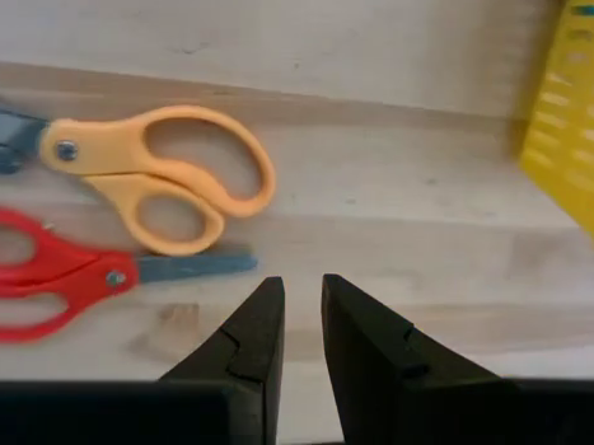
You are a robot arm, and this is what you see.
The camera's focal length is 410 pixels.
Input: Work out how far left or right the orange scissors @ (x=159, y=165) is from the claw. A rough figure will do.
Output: left by 0.05 m
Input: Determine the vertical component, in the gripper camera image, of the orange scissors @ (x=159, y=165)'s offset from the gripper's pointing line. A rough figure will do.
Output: up by 0.02 m
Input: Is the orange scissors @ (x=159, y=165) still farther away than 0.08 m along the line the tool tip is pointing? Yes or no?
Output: no
